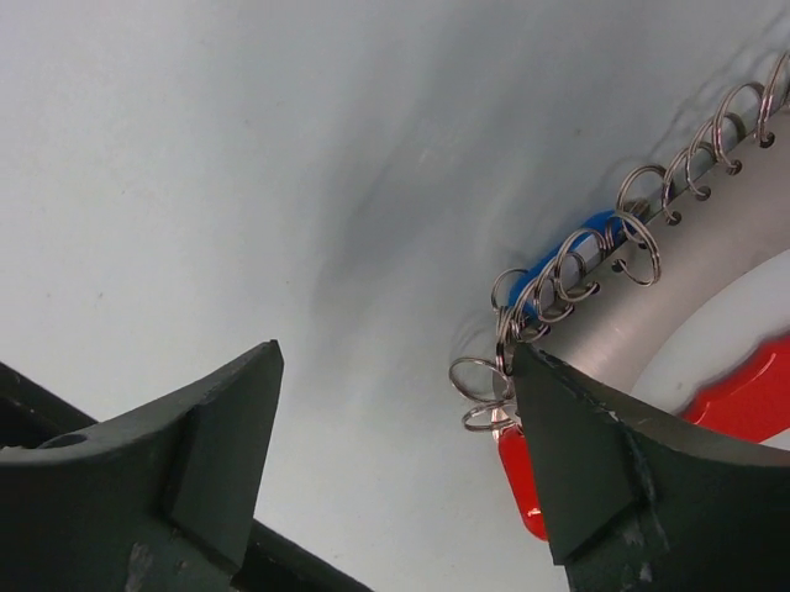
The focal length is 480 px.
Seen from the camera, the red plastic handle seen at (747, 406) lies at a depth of 16 cm.
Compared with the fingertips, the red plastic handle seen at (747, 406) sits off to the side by 12 cm to the right.
